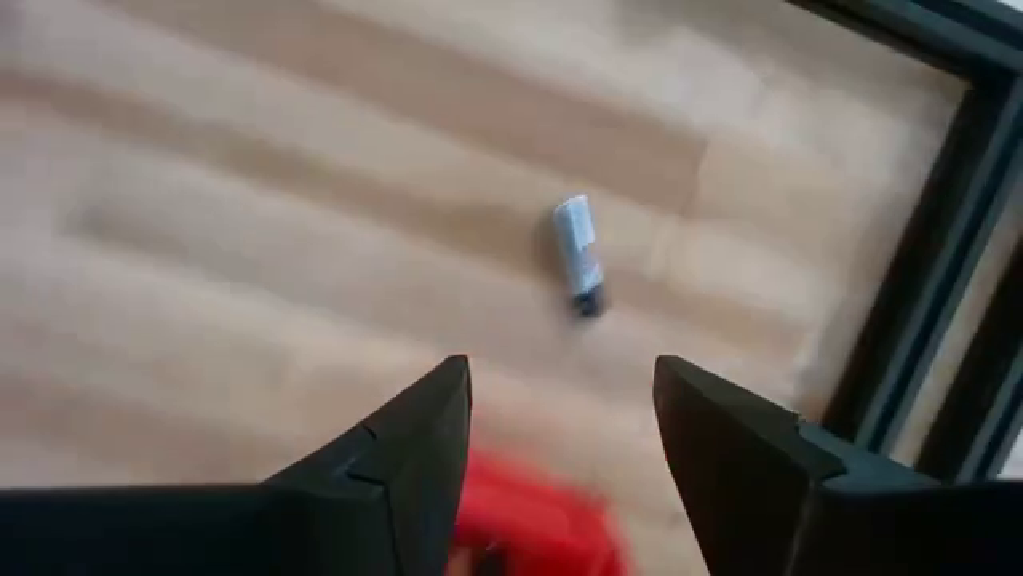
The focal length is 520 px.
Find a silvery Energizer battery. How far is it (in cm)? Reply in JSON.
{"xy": [573, 221], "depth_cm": 21.7}
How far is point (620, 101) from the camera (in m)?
0.212
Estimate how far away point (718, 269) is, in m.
0.226
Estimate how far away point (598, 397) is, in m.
0.230
